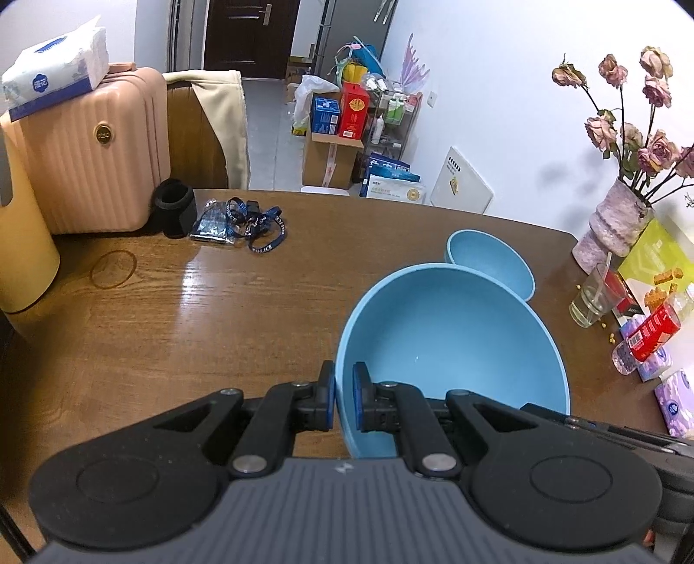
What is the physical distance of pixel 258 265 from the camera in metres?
0.440

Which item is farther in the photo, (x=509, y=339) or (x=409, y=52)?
(x=409, y=52)

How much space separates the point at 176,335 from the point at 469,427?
354 millimetres

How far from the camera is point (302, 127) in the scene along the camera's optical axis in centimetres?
240.8

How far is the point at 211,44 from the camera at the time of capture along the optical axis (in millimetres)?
3190

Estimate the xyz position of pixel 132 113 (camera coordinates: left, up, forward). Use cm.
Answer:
(26.7, 22.0, 29.4)

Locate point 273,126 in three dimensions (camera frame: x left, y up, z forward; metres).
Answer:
(0.662, 1.474, 2.605)

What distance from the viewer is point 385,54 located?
2.247m

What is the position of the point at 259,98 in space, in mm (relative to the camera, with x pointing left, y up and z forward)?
(999, 2187, 3145)

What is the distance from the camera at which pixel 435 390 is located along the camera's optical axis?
20.8cm

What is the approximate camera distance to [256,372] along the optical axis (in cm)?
33.8

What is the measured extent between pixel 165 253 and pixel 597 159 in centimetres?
105.5

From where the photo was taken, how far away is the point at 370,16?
2.024 m

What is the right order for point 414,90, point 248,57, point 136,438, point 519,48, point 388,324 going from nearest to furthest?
point 136,438, point 388,324, point 519,48, point 414,90, point 248,57

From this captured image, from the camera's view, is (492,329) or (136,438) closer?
(136,438)

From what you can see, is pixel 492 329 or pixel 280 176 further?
pixel 280 176

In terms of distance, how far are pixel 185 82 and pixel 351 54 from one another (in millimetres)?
2108

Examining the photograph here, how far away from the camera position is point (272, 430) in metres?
0.072

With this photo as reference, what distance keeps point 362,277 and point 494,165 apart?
100.4 centimetres

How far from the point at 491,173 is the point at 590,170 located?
0.499m

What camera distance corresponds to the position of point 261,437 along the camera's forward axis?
0.068 m

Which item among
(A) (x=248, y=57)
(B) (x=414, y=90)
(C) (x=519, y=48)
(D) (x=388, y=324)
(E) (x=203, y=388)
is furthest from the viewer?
(A) (x=248, y=57)

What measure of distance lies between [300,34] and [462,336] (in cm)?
473.1
